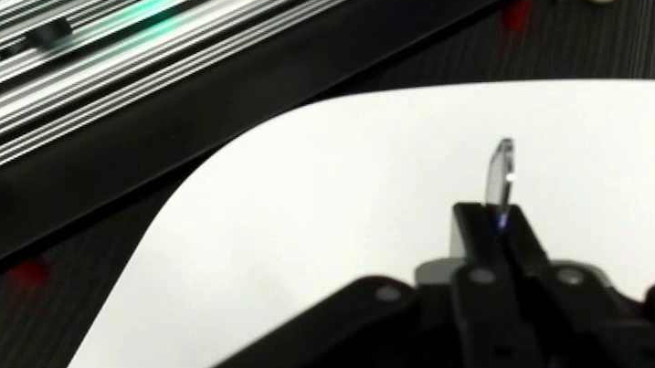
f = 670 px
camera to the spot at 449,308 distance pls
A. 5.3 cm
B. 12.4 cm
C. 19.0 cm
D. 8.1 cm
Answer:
B
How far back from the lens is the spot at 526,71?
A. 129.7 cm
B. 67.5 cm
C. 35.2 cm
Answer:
A
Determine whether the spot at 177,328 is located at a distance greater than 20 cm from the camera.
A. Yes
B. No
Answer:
A
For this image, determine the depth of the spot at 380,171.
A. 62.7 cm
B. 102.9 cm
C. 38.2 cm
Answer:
C
